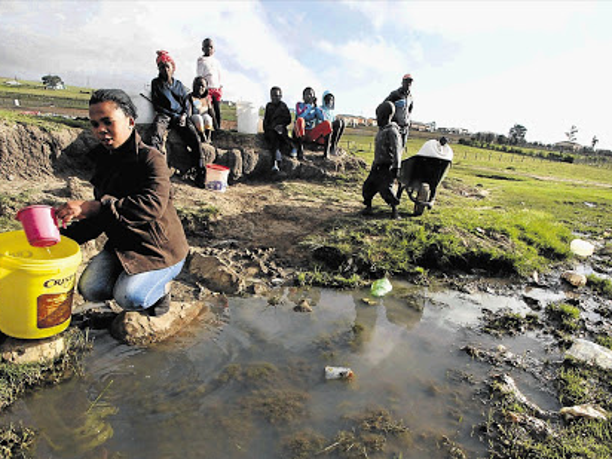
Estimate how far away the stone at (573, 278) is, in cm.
535.2
